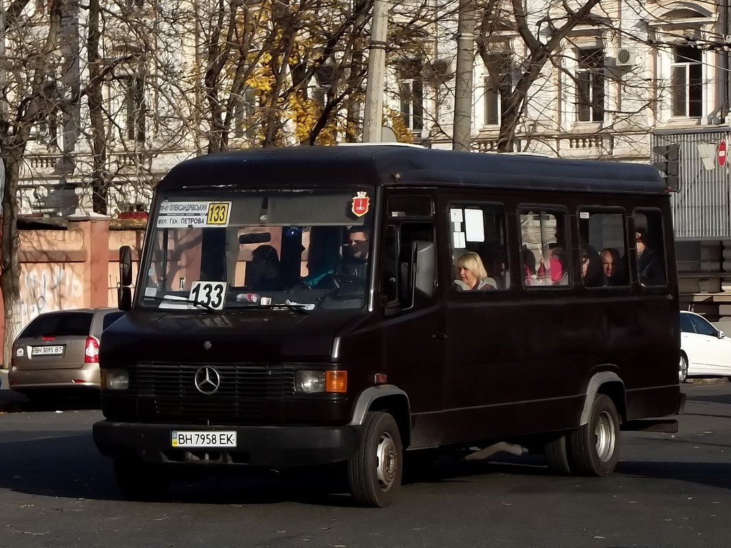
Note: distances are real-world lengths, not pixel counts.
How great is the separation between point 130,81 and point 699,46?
33.6ft

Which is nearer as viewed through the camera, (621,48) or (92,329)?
(92,329)

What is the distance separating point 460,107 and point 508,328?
9245 mm

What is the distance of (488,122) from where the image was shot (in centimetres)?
3755

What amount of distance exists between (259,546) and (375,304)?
2047mm

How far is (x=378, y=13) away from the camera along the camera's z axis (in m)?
17.8

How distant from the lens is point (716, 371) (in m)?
27.1

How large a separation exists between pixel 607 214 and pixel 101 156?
13779 mm

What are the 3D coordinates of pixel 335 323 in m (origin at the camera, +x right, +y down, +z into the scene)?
(-0.19, 0.32, 9.37)

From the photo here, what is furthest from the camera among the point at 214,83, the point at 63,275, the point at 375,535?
the point at 63,275

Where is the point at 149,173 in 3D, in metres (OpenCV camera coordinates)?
(-3.57, -1.65, 23.96)

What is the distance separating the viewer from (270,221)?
9.93 metres

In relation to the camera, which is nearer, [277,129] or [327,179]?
[327,179]

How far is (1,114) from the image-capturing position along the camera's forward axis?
23.8 m

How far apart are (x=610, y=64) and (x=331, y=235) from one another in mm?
27526

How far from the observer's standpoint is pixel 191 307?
9931 mm

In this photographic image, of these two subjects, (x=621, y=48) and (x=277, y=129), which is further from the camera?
(x=621, y=48)

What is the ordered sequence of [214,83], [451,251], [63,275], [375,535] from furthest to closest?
[63,275]
[214,83]
[451,251]
[375,535]

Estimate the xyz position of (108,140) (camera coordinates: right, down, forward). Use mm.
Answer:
(-4353, -2258, 24631)

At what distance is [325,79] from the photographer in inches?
1181

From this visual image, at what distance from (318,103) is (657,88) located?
7.17m

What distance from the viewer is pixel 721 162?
116 feet

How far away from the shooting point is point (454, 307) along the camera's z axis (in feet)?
33.4
